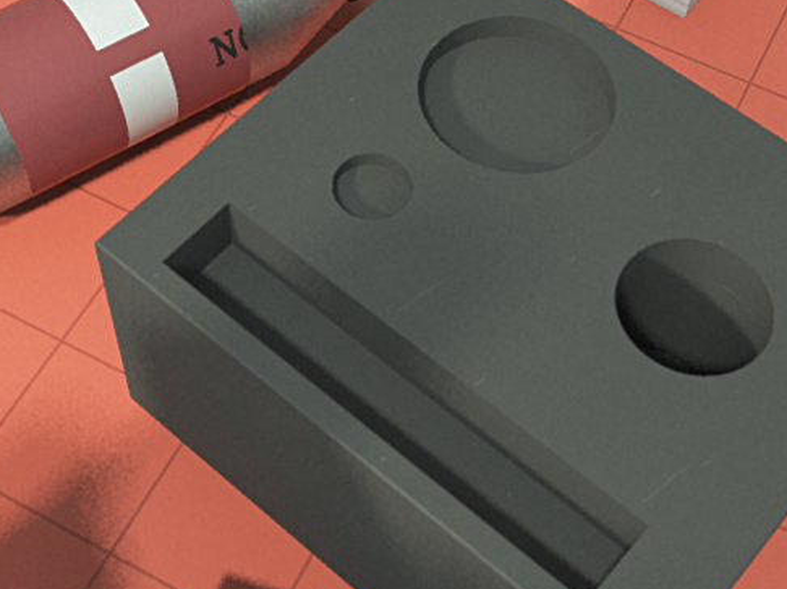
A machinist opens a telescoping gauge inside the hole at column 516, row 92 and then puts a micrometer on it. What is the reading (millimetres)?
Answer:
41
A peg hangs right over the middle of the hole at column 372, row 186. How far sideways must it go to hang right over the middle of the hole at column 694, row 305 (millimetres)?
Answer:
66
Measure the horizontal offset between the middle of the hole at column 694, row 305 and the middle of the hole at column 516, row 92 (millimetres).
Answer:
59
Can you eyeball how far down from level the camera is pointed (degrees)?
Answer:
60
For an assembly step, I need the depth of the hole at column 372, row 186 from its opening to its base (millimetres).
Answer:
4
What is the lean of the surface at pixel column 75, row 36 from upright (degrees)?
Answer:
73
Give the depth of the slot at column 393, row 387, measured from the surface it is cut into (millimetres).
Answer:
15
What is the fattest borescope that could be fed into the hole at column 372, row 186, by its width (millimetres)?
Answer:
16
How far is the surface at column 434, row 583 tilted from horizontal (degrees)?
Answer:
90
